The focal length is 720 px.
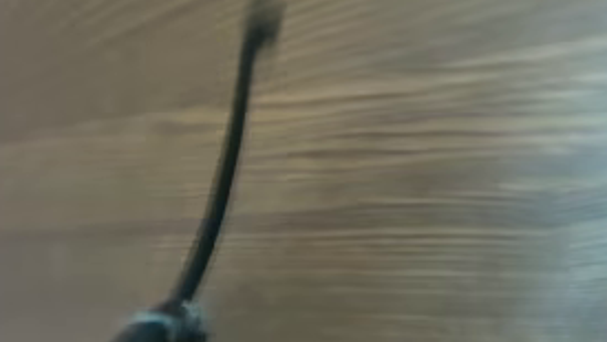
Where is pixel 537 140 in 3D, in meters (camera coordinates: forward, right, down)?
(0.344, 0.116, -0.015)

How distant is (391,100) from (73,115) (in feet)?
0.874

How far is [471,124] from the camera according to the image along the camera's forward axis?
1.202ft

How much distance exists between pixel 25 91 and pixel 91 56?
0.077 meters

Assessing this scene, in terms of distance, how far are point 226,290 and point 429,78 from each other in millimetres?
180

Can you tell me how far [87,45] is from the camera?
1.822 feet

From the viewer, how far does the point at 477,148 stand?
0.364m

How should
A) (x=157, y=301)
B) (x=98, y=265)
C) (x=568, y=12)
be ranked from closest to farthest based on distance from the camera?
(x=568, y=12) < (x=157, y=301) < (x=98, y=265)

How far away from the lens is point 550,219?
0.338 m

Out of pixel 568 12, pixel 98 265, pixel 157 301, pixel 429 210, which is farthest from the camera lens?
pixel 98 265

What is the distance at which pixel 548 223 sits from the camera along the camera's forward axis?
339 mm

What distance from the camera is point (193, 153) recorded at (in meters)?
0.481

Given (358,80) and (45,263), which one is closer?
(358,80)

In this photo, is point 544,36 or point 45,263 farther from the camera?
point 45,263

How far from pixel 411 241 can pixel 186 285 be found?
0.160 meters

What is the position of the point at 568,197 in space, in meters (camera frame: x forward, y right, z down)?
(0.334, 0.127, 0.013)

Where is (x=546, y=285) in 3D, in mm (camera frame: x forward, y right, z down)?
(338, 117, 55)

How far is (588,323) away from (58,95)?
1.366 ft

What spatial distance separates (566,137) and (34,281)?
15.70 inches

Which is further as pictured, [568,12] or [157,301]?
[157,301]

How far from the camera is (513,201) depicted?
35.0 centimetres

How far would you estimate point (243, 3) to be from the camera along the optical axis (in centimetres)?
46.8

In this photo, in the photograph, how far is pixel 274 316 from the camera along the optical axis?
432 mm
